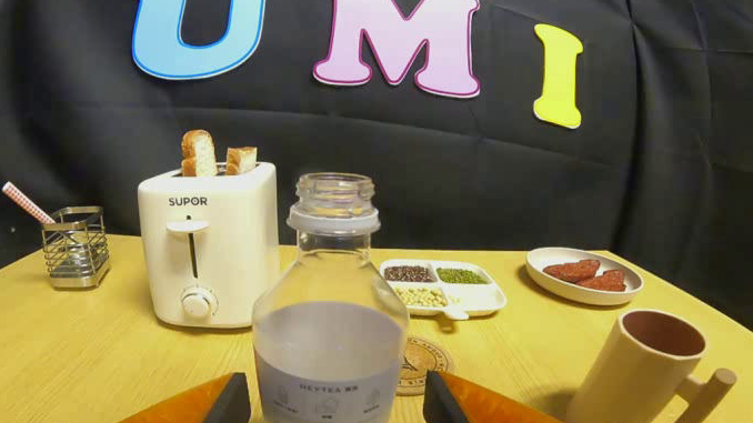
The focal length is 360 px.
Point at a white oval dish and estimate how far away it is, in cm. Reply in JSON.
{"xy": [583, 274], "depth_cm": 48.2}
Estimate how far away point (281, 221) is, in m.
0.69
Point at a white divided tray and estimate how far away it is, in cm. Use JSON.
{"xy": [444, 285], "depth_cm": 44.2}
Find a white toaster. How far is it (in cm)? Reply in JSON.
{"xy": [209, 244], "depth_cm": 29.5}
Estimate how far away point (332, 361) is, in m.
0.11
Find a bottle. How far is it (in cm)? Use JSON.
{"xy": [329, 339], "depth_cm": 11.2}
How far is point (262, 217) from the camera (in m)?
0.32
